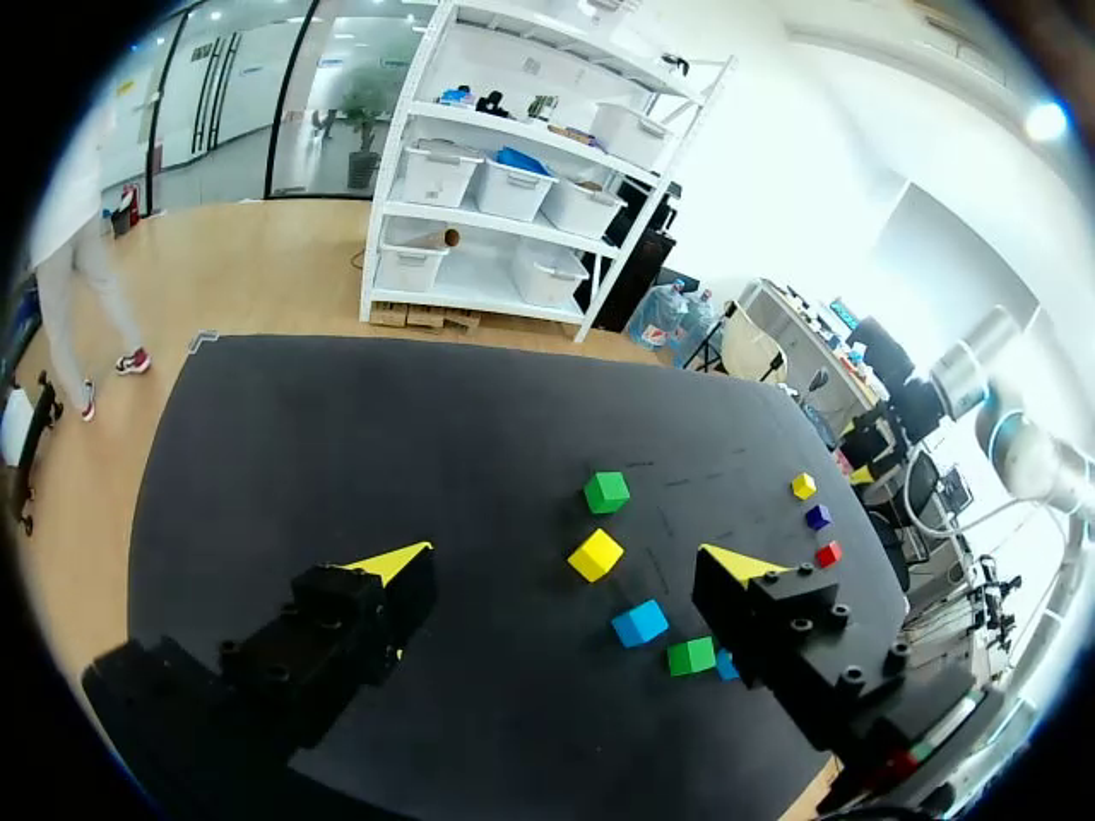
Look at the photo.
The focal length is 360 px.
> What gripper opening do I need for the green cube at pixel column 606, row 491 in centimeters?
Best guess: 3.9 cm.
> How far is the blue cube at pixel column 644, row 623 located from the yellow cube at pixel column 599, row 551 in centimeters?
Roughly 7.2 cm in a straight line.
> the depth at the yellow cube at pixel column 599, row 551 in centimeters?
The depth is 28.3 cm.
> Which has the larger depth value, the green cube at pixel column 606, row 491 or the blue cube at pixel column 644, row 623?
Farther: the green cube
